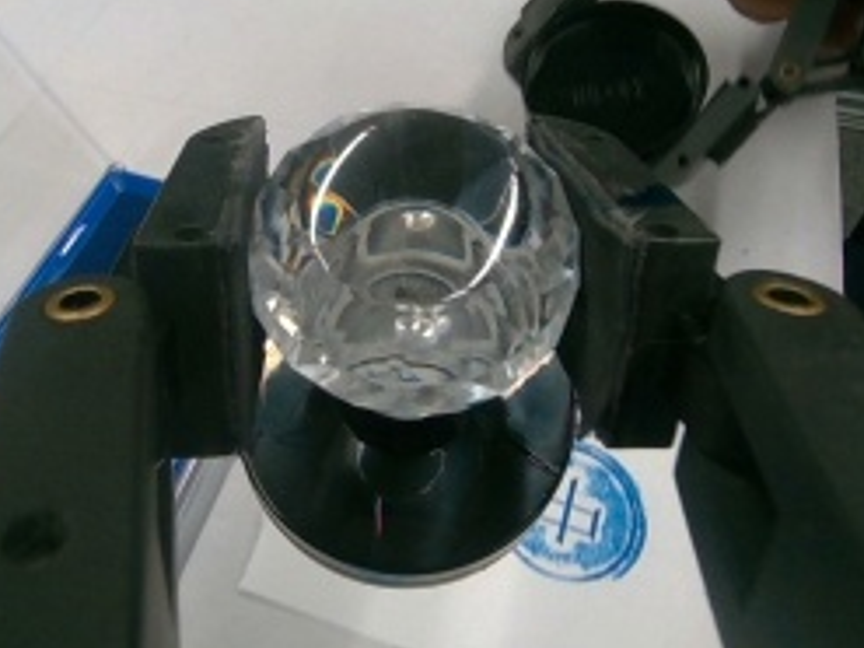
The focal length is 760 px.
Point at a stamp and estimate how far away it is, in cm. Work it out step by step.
Location: (582, 544)
Edge pixels: (561, 581), (624, 472)
Size in pixels = √((624 − 561)² + (581 − 472)²) = 126 px
True size ≈ 3.7 cm
Depth = focal length × true size ÷ size in pixels = 760 × 3.7 ÷ 126 = 22.3 cm
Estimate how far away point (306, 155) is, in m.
0.099
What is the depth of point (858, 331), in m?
0.071
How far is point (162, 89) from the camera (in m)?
0.347
